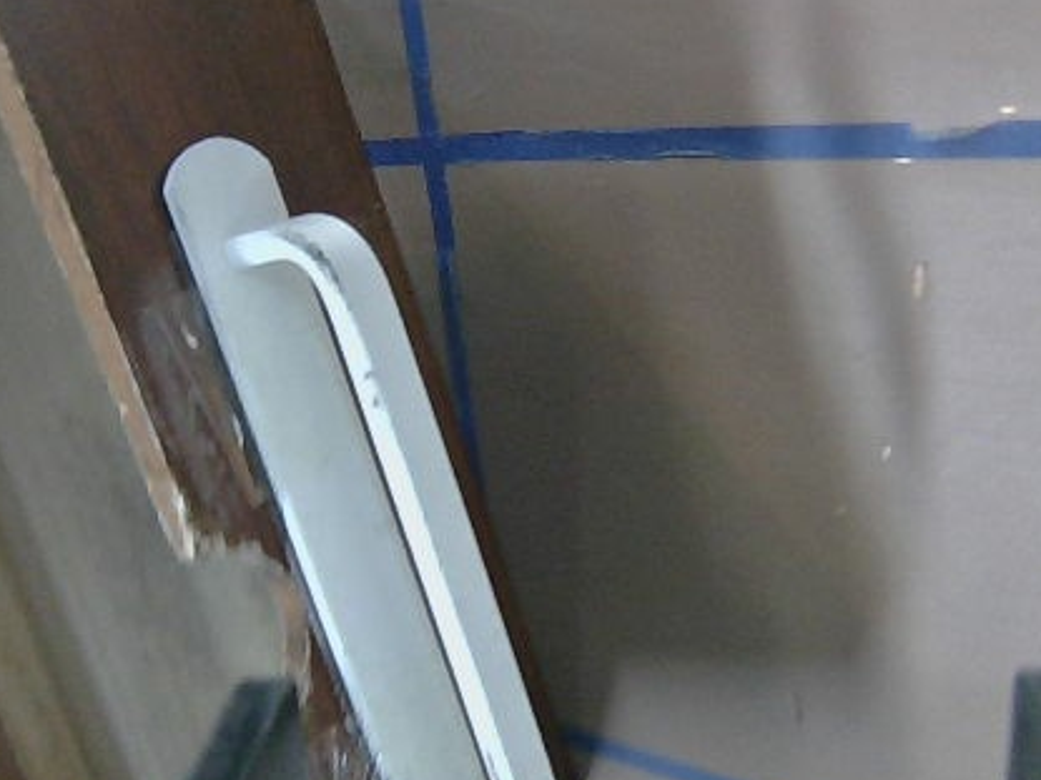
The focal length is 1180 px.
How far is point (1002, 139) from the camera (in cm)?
30.4
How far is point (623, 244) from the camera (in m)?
0.384
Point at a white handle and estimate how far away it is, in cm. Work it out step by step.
Pixel: (294, 292)
Edge pixels: (301, 571), (466, 511)
Size in pixels = √((466 - 301)² + (571 - 511)²) = 176 px
Real size ≈ 3.7 cm
Distance = focal length · real size / size in pixels = 1180 · 3.7 / 176 = 24.8 cm
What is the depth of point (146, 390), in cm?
23.6
